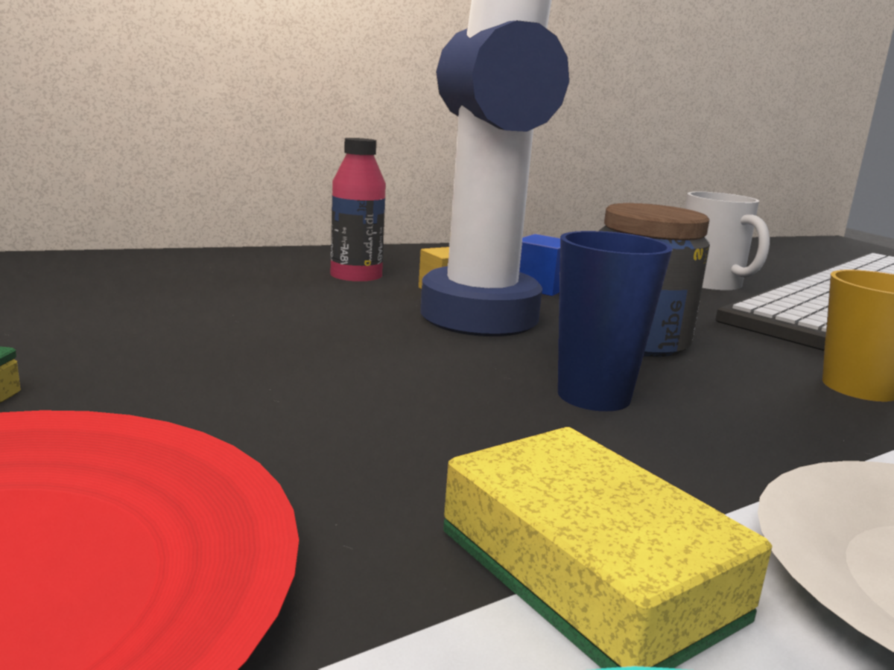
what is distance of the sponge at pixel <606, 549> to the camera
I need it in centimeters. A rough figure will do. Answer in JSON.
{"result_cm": 27}

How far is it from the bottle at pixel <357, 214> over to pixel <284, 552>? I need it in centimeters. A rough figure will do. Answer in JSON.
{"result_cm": 47}

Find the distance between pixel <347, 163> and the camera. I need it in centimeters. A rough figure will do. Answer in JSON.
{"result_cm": 70}

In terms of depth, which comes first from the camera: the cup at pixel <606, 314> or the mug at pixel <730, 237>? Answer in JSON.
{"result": "cup"}

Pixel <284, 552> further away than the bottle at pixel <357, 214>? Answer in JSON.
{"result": false}

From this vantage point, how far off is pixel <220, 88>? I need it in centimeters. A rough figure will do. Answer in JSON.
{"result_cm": 77}

